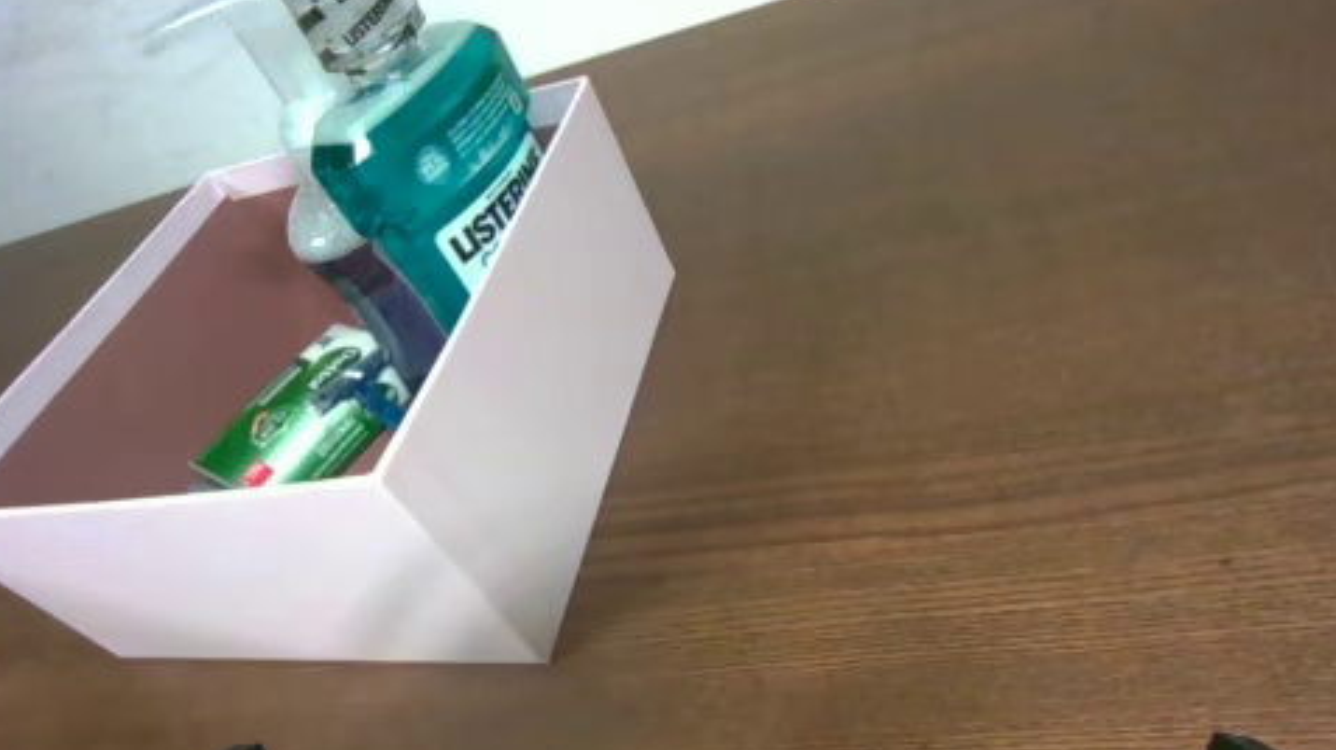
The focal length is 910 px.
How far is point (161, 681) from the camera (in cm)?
33.4
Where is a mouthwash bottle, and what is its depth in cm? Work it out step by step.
Location: (424, 158)
Edge pixels: (308, 157), (524, 109)
Size in pixels = √((524 − 308)² + (157 − 109)²) = 221 px
Real size ≈ 6.7 cm
Distance from the camera = focal length × real size / size in pixels = 910 × 6.7 / 221 = 27.6 cm
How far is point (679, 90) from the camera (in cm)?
52.3
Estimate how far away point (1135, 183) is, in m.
0.340
